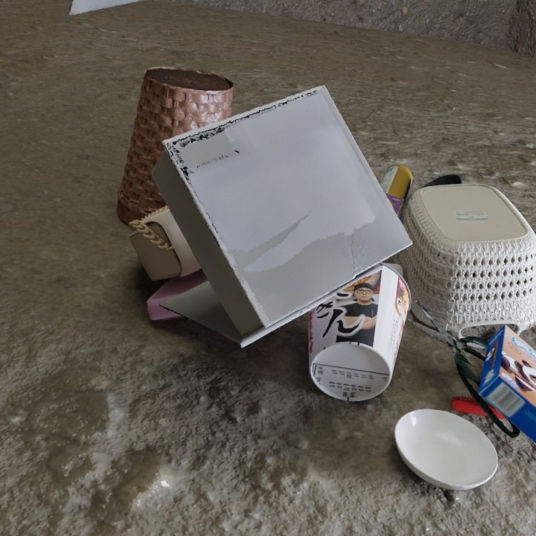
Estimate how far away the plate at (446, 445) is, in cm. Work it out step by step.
Opposite edges: (395, 425), (494, 475)
True size ≈ 10.9 cm
Size in the image = √((494 − 395)² + (475 − 425)²) = 111 px
Focal length ≈ 680 px
Depth = focal length × true size / size in the image = 680 × 10.9 / 111 = 66.8 cm
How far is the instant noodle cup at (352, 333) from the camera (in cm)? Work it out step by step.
Opposite edges: (386, 264), (351, 402)
True size ≈ 15.6 cm
Size in the image = √((386 − 351)² + (402 − 264)²) = 142 px
Depth = focal length × true size / size in the image = 680 × 15.6 / 142 = 74.7 cm
